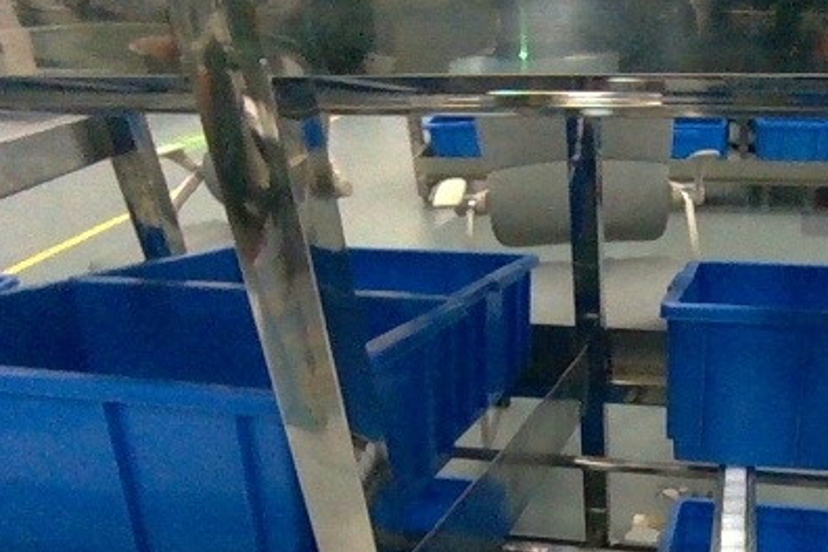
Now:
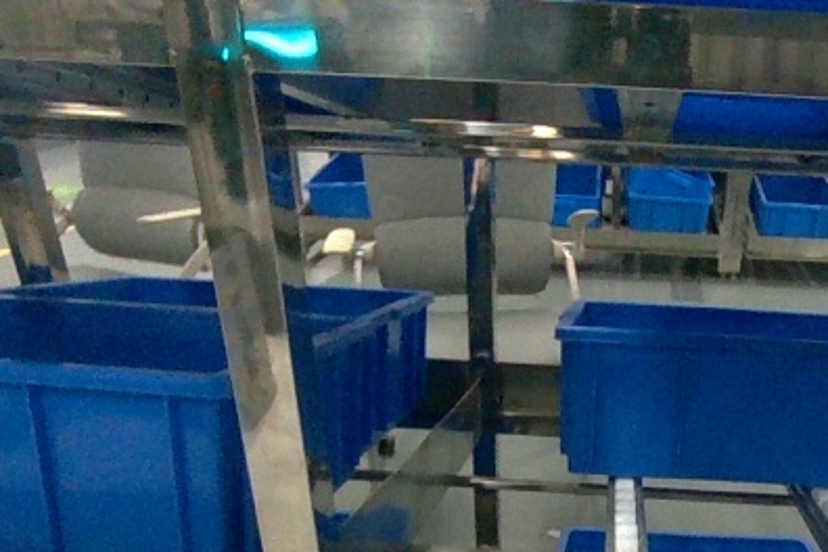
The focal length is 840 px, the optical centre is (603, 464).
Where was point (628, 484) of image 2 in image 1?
[739, 475]
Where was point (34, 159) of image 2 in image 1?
[144, 130]
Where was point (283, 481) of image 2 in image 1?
[340, 518]
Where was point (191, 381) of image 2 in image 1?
[253, 399]
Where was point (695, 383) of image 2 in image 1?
[816, 366]
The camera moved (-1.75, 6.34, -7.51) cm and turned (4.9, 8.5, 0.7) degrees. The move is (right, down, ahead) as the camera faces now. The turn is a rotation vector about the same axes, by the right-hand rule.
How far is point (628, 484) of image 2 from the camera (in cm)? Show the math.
Match in image 1: (739, 475)
Lens distortion: small
Without the rotation = (739, 475) rotated by (-4.9, -8.5, -0.7) degrees = (614, 546)
Shift in y = 546 - 484 = 62 px
Pixels from centre = 546 - 464 = 82 px
Depth = (focal length * move down - pixels from centre * move ahead) / shift = (840 * 6.34 - 82 * (-7.51)) / 62 = (5325.6 - (-615.82)) / 62 = 5941.42 / 62 = 95.8 cm
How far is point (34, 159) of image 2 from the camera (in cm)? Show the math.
Match in image 1: (144, 130)
Lens distortion: small
Without the rotation = (144, 130) rotated by (-4.9, -8.5, -0.7) degrees = (-19, 189)
Shift in x = -19 - 34 = -53 px
Pixels from centre = -19 - 603 = -622 px
Depth = (focal length * move right - pixels from centre * move ahead) / shift = (840 * (-1.75) - (-622) * (-7.51)) / (-53) = (-1470 - 4671.22) / (-53) = -6141.22 / (-53) = 115.9 cm
